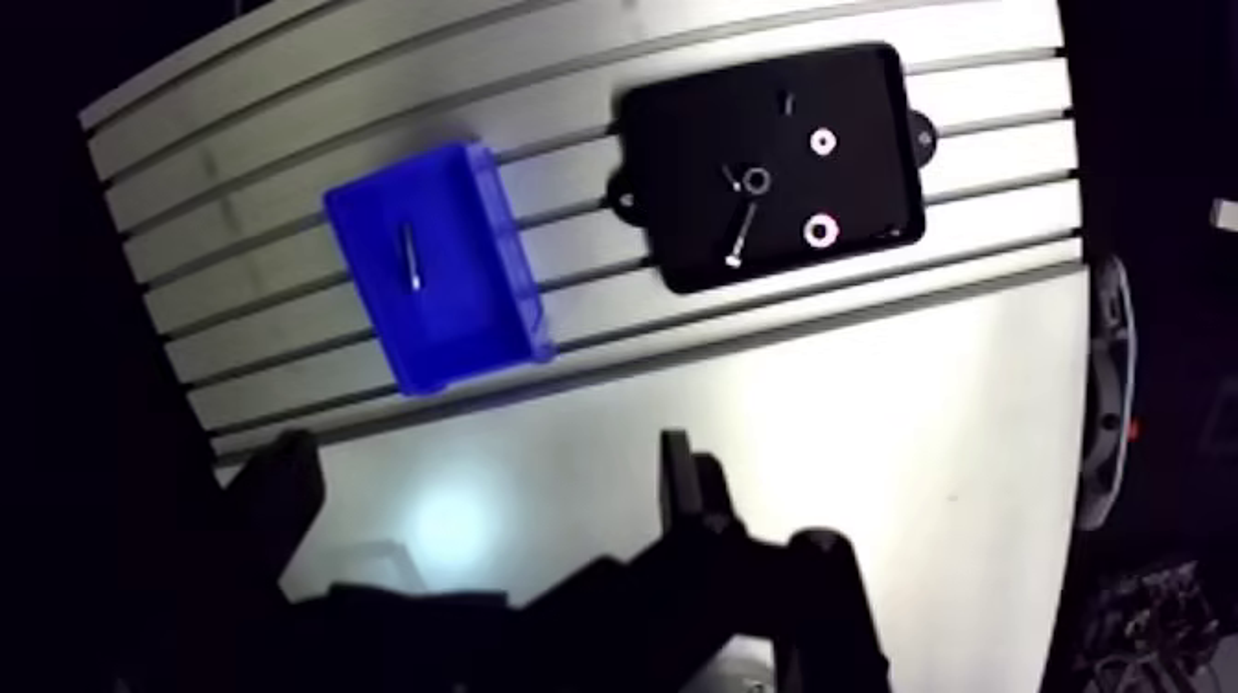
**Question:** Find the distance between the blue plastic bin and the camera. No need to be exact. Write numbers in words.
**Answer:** fifty-one centimetres

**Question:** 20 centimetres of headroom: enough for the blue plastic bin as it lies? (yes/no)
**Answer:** yes

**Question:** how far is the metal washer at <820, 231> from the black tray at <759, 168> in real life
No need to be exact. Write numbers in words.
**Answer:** seven centimetres

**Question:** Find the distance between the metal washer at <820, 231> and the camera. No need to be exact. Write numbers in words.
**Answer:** forty-nine centimetres

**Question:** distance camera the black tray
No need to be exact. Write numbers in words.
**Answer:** forty-seven centimetres

